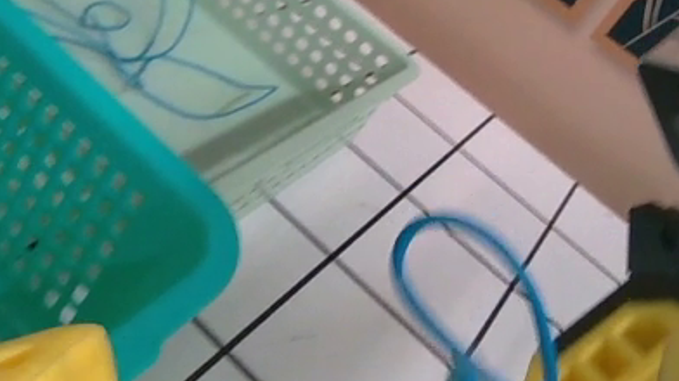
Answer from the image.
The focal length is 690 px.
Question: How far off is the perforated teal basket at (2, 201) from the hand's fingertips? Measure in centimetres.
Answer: 26.2 cm

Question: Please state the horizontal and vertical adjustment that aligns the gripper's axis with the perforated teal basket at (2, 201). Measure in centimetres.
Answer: left: 16.6 cm, down: 9.6 cm

